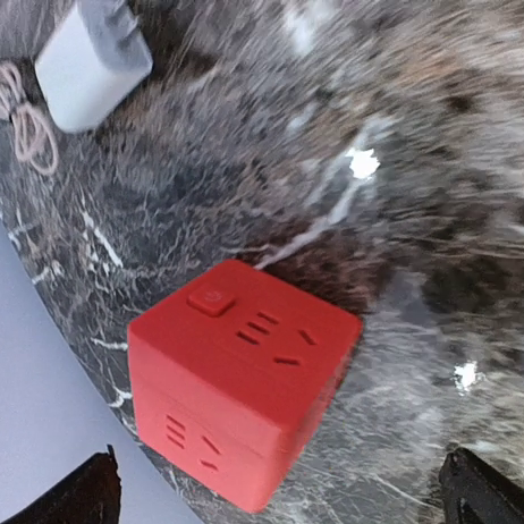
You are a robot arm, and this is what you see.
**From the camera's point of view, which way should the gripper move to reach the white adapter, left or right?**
Left.

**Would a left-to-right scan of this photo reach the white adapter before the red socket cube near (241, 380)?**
Yes.

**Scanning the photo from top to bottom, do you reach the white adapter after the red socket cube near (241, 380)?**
No.

